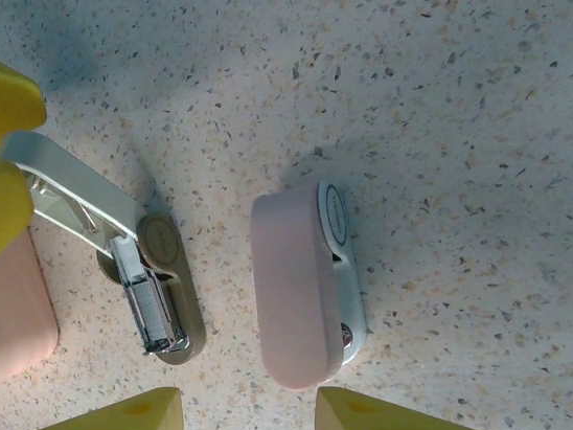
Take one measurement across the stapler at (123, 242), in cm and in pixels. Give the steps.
Physical span ≈ 10.4 cm
Edges: (38, 134), (203, 344)
Span in the image = √((203 − 38)² + (344 − 134)²) = 267 px
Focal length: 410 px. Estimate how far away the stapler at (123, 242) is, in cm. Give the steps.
Depth = focal length × physical span ÷ span in the image = 410 × 10.4 ÷ 267 = 16.0 cm
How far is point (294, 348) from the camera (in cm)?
12.0
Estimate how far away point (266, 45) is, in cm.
15.8
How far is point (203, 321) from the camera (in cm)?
18.3
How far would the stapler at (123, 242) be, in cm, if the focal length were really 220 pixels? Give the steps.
Depth = focal length × physical span ÷ span in the image = 220 × 10.4 ÷ 267 = 8.6 cm
